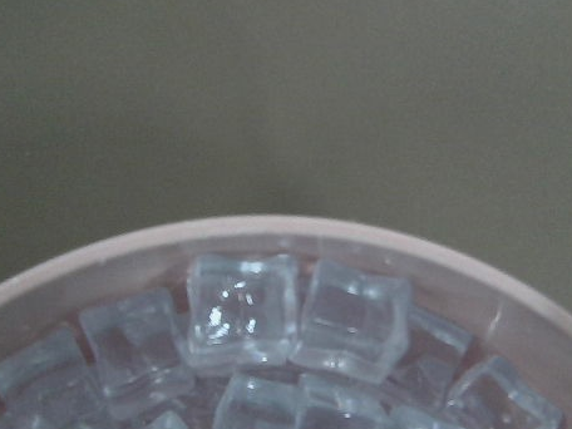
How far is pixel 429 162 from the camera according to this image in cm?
21.4

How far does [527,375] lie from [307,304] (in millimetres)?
93

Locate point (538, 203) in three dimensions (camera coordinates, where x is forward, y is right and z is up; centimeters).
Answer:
(21.4, 9.4, 0.4)

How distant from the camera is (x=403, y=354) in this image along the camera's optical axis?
168 millimetres

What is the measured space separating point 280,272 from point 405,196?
0.230 ft

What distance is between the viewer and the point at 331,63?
0.21 m

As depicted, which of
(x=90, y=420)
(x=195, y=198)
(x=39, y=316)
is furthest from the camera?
(x=195, y=198)

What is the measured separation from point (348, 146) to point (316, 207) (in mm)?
25

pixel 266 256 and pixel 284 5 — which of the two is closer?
pixel 266 256

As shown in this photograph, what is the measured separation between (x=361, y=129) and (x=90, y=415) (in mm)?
131

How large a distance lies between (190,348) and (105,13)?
126mm

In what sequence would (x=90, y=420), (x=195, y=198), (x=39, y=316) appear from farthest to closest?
(x=195, y=198) → (x=39, y=316) → (x=90, y=420)

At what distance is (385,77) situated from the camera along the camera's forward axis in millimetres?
215

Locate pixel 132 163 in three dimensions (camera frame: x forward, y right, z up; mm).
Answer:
(211, -54, 18)

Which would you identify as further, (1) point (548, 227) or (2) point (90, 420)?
(1) point (548, 227)

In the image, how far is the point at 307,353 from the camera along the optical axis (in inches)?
6.26

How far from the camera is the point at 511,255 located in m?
0.21

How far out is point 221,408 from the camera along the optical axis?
0.15m

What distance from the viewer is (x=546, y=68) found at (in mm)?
217

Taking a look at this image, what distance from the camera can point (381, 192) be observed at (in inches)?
8.39

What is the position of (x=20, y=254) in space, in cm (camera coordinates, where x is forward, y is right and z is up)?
(20.7, -9.3, -1.4)

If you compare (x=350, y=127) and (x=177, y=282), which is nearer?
(x=177, y=282)

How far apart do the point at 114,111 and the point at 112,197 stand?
1.21 inches
